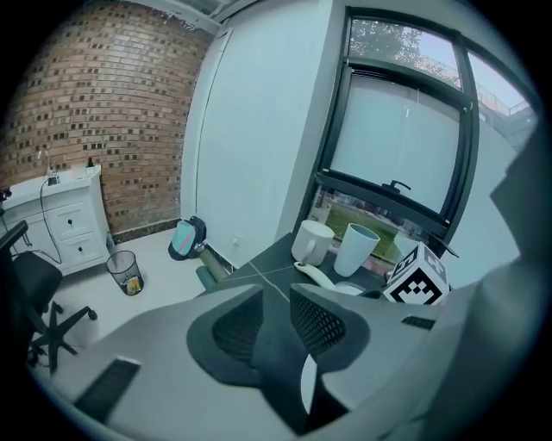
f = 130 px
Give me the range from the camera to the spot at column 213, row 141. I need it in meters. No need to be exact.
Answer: 1.12 m
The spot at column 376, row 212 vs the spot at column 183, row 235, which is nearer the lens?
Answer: the spot at column 376, row 212
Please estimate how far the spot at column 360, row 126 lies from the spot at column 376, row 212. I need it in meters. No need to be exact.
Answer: 0.64 m
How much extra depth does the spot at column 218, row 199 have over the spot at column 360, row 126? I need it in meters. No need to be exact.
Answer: 0.49 m
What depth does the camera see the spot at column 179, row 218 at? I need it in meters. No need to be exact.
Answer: 2.15 m
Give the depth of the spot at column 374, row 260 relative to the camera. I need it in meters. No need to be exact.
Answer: 0.88 m
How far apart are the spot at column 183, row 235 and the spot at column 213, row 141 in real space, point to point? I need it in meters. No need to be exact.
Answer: 1.19 m
